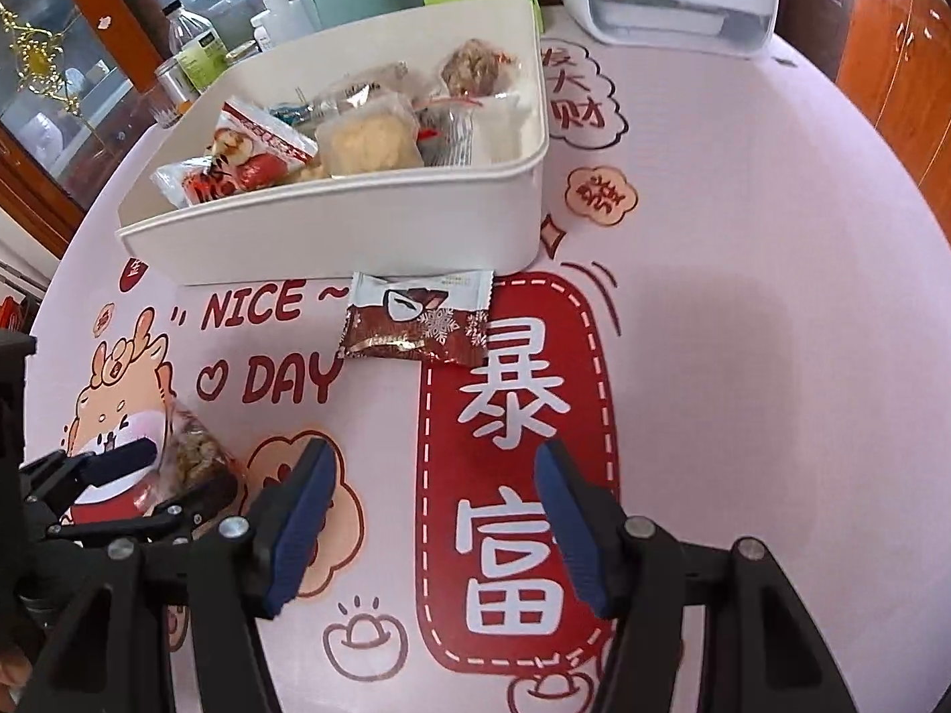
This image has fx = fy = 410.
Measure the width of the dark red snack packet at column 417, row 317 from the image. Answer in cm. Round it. 4 cm
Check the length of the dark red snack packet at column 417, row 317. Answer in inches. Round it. 3 in
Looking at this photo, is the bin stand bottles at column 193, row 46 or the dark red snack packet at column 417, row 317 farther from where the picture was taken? The bin stand bottles
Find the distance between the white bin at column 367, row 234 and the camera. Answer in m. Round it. 0.20 m
